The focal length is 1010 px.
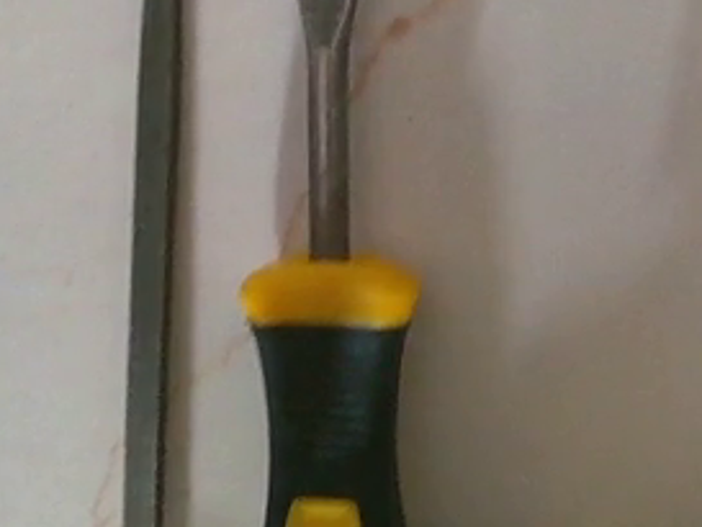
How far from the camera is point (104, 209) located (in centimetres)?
10.6

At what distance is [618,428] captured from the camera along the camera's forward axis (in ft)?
0.34

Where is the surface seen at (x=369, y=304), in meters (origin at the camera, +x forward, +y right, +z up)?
(0.094, 0.002, -0.004)

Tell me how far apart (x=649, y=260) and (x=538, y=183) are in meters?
0.01

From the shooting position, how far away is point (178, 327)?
10.8 centimetres

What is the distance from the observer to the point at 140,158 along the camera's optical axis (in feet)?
0.34

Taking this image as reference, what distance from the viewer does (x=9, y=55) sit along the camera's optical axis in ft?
0.34

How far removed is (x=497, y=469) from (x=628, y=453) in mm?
14

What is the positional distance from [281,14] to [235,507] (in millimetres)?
53

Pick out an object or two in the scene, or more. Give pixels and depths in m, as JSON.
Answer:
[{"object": "thinner blade", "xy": [155, 163], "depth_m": 0.104}]

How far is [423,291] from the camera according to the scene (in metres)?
0.10

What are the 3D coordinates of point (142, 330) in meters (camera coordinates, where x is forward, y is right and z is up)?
(0.107, -0.022, -0.007)

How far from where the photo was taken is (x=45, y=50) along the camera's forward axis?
0.10m

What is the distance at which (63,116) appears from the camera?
4.14 inches
